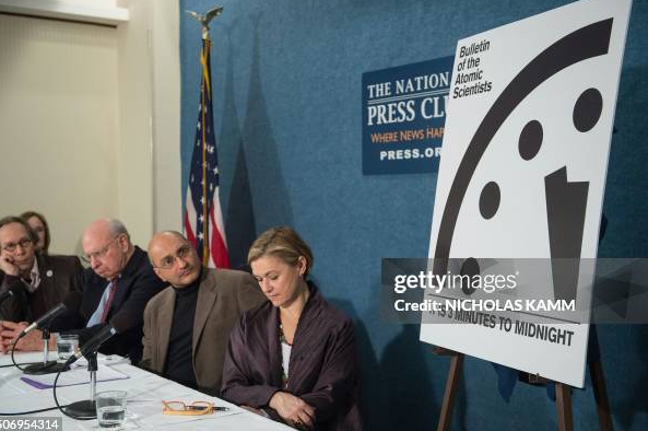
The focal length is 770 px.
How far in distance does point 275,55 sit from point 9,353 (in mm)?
2354

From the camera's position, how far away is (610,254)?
9.31 ft

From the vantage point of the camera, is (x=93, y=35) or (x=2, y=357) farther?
(x=93, y=35)

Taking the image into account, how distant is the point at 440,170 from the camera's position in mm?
2918

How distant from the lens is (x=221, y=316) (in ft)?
11.4

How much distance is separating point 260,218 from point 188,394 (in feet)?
7.85

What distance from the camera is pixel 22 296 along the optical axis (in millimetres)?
4567

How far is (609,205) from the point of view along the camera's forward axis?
285 centimetres

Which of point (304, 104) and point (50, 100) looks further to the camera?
point (50, 100)

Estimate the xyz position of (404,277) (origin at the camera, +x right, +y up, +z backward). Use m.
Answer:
(0.40, -0.30, -3.78)

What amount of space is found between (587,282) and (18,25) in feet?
17.2

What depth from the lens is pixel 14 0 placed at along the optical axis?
5.89 m

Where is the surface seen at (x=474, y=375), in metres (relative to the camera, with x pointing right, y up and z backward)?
(0.67, -0.71, -3.41)

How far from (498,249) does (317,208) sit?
191 centimetres

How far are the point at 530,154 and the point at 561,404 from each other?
2.59 feet

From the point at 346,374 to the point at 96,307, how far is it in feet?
6.47

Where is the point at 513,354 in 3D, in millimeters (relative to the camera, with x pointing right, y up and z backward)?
(608, -448, -2472)

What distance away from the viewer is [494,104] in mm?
2706

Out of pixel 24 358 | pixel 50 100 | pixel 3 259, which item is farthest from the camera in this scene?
pixel 50 100

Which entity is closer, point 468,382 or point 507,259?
point 507,259

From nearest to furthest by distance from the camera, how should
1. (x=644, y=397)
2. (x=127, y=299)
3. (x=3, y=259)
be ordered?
1. (x=644, y=397)
2. (x=127, y=299)
3. (x=3, y=259)

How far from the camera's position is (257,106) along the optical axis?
16.1 ft

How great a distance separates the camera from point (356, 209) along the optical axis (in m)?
4.08
